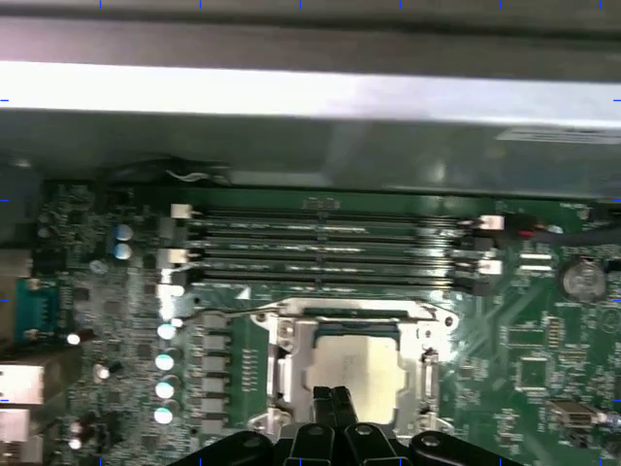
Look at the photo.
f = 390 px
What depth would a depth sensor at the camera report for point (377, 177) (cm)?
roughly 15.6 cm
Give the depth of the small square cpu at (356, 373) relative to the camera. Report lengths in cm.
roughly 18.3 cm
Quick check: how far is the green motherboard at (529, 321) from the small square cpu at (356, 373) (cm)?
roughly 9.2 cm
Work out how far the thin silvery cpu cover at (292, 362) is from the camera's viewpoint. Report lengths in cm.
roughly 18.4 cm
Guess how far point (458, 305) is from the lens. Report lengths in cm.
roughly 19.2 cm
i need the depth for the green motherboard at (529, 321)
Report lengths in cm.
roughly 19.3 cm
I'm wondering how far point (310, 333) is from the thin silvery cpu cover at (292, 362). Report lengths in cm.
roughly 1.6 cm
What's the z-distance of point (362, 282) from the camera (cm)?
roughly 19.0 cm
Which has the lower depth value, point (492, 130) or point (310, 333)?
point (492, 130)
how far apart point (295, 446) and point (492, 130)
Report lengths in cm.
roughly 9.2 cm
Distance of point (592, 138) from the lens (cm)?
roughly 8.8 cm
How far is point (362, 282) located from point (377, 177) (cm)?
roughly 5.8 cm
